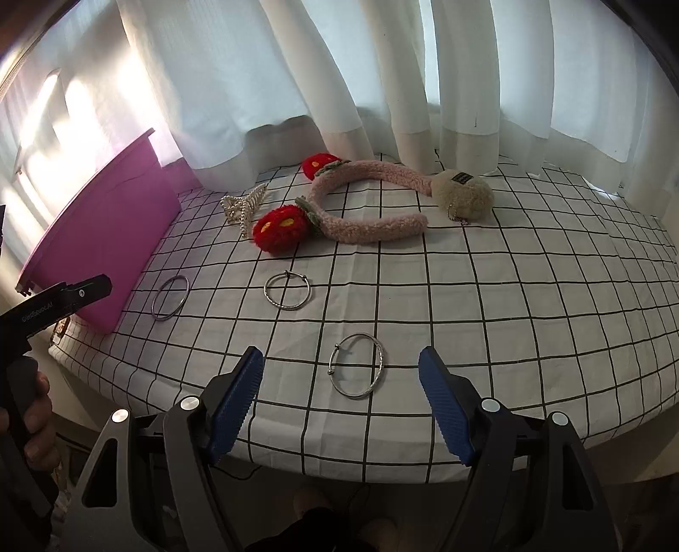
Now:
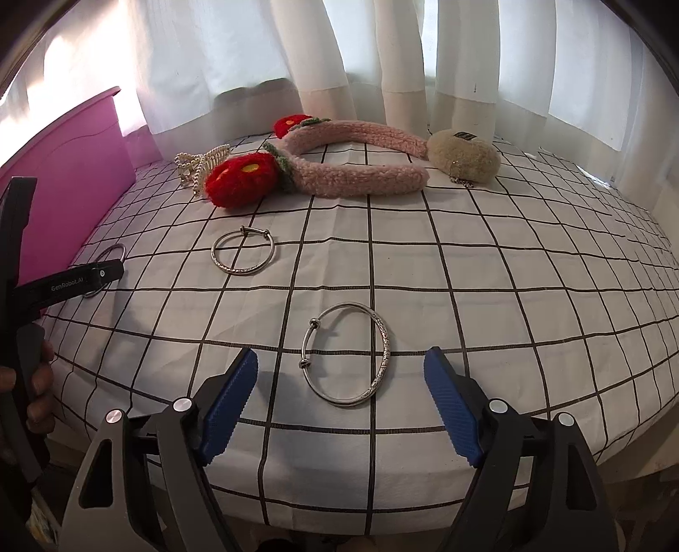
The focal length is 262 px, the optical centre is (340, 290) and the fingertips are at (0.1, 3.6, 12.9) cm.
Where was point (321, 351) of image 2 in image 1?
[342, 364]
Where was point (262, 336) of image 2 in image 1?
[304, 354]
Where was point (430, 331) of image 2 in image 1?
[413, 353]
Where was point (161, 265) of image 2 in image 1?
[225, 298]
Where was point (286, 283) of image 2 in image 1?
[319, 317]
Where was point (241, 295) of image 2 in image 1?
[289, 325]
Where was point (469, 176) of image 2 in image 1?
[464, 215]
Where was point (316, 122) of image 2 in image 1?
[338, 165]
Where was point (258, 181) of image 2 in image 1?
[294, 234]
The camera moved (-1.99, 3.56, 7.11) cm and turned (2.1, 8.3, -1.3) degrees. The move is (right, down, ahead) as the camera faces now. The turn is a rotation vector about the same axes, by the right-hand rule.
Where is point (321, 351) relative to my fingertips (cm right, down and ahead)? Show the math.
Same point in image 1: (342, 364)
Lens distortion: too large to triangulate
Estimated depth ≈ 12.5 cm
Right of the camera = (x - centre x) * depth / focal length = (321 - 340) * 12.5 / 262 = -0.9 cm
Down from the camera = (y - centre y) * depth / focal length = (351 - 290) * 12.5 / 262 = 2.9 cm
From the fingertips = (right, down, depth) - fingertips = (-0.9, 2.9, 12.5) - (0.1, 3.6, 12.9) = (-1.0, -0.7, -0.4) cm
If I closed now, would that point be between the fingertips? yes
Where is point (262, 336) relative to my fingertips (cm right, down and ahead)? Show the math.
Same point in image 1: (304, 354)
Lens distortion: small
With the camera's turn undone = (304, 354) rotated by (-2.1, -8.3, 1.3) degrees = (262, 365)
Shift in y = 365 - 336 = 29 px
Pixels from centre = 365 - 290 = 75 px
Depth = (focal length * move down - pixels from centre * move ahead) / shift = (262 * 3.56 - 75 * 7.11) / 29 = (932.72 - 533.25) / 29 = 399.47 / 29 = 13.8 cm
Right of the camera ≈ -4.3 cm
Down from the camera ≈ 2.5 cm
From the fingertips = (right, down, depth) - fingertips = (-4.3, 2.5, 13.8) - (0.1, 3.6, 12.9) = (-4.4, -1.1, 0.9) cm
If I closed now, would that point be between the fingertips? maybe
